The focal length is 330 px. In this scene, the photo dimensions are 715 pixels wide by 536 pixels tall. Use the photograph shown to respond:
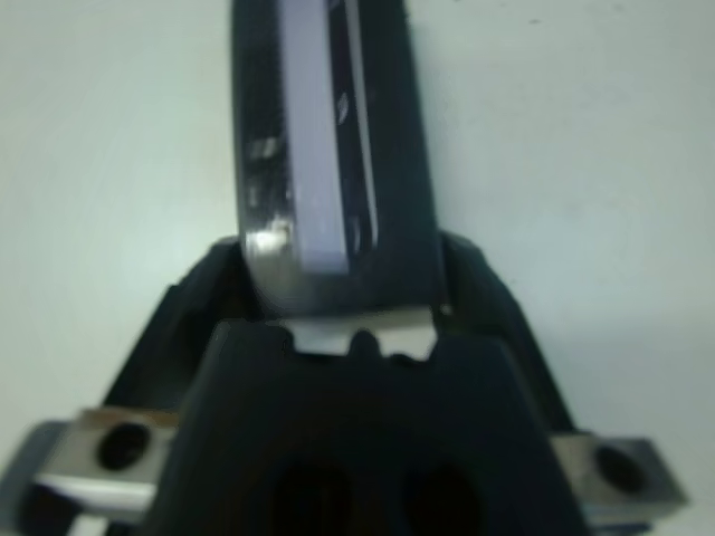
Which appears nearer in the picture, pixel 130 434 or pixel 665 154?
pixel 130 434

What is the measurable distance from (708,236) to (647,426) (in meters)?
0.075

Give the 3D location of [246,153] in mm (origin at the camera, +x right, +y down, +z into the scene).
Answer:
(-28, -35, 98)

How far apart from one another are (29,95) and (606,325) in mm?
253

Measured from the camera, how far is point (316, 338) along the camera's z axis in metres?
0.111

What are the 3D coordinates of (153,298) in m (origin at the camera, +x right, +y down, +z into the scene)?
(-0.071, 0.011, 0.124)

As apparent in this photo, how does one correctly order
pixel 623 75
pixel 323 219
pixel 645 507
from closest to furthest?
pixel 645 507
pixel 323 219
pixel 623 75

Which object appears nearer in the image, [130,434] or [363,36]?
[130,434]

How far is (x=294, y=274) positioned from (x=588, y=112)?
13.0cm

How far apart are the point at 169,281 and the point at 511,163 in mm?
137

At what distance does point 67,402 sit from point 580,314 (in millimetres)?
190

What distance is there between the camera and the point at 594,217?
12.1 cm

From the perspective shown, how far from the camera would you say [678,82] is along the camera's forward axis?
126 mm

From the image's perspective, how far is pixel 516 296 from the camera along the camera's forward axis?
11.9 cm

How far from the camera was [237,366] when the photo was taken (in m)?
0.050

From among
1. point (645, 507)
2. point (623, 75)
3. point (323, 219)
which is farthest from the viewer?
point (623, 75)

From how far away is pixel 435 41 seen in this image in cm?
13.3

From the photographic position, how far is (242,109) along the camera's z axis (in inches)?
3.90

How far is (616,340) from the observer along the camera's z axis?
0.376ft

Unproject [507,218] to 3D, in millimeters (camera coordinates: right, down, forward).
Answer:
(62, -19, 123)

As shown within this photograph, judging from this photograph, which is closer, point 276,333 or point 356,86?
point 276,333

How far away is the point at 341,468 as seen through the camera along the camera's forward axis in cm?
4.0

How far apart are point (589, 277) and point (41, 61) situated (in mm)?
246
